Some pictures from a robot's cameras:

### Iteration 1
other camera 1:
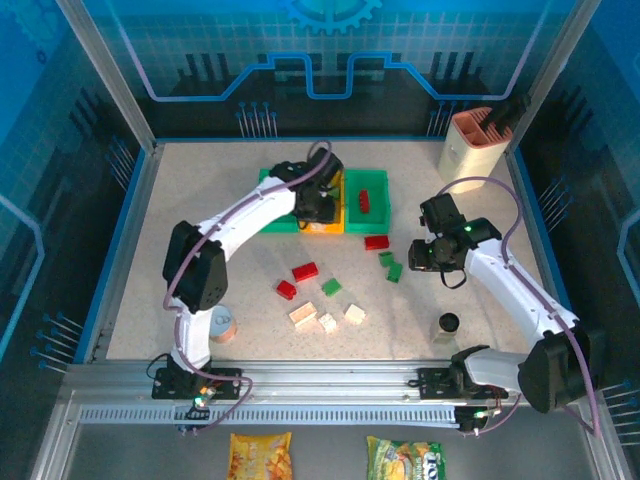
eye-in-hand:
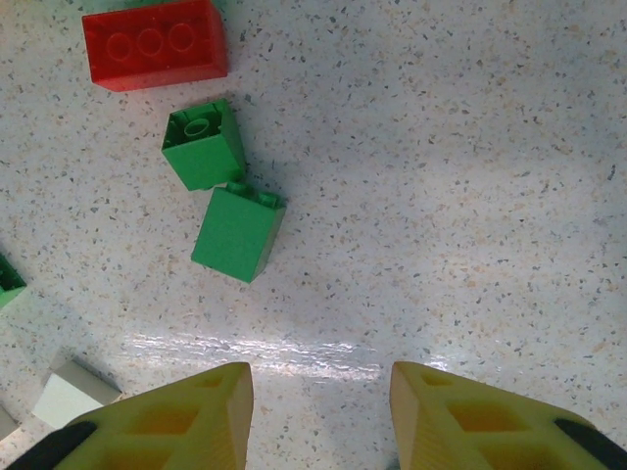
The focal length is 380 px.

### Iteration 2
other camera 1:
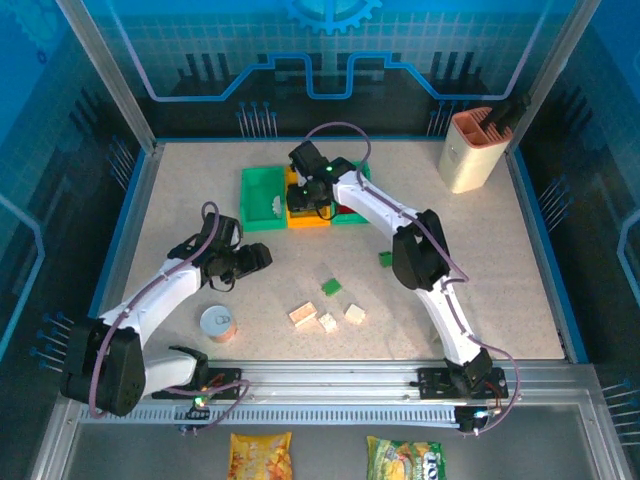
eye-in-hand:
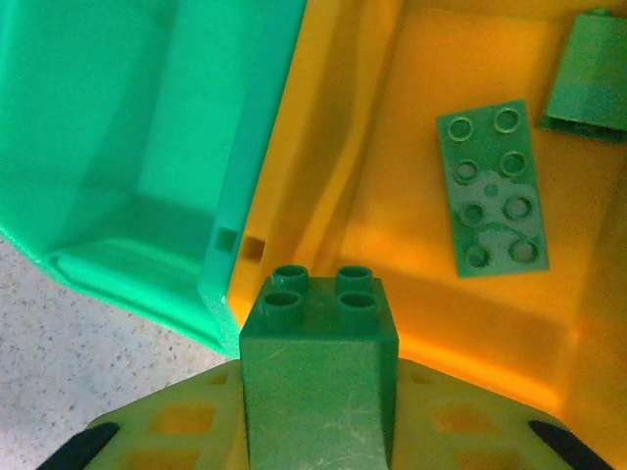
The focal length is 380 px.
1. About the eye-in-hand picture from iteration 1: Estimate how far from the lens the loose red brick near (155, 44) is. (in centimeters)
Approx. 18.4 cm.
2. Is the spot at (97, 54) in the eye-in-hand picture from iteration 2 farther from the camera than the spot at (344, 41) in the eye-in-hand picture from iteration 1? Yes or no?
No.
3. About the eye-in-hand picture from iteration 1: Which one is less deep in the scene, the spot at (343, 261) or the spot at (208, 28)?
The spot at (208, 28).
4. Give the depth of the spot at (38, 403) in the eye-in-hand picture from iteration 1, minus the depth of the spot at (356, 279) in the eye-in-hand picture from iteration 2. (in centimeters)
13.4 cm.
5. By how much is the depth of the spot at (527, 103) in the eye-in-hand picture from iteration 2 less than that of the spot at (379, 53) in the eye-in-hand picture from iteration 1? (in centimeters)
4.2 cm.
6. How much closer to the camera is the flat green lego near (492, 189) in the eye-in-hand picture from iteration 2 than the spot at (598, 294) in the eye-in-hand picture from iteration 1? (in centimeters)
6.2 cm.
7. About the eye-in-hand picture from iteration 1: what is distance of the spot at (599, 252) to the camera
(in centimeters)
Approx. 19.9 cm.
